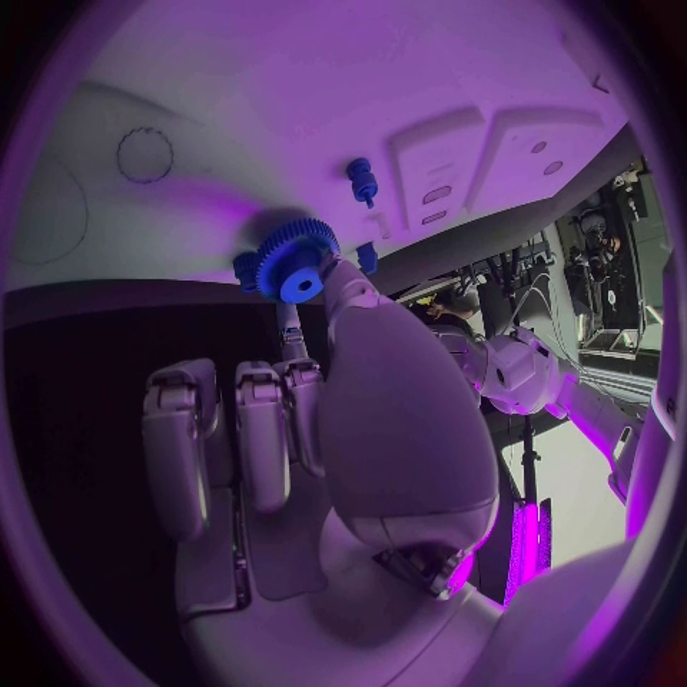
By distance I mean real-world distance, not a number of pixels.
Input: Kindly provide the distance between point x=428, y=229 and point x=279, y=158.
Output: 16.8 centimetres.
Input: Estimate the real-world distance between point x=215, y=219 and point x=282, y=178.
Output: 4.3 centimetres.
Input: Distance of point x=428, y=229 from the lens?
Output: 18.1 centimetres.
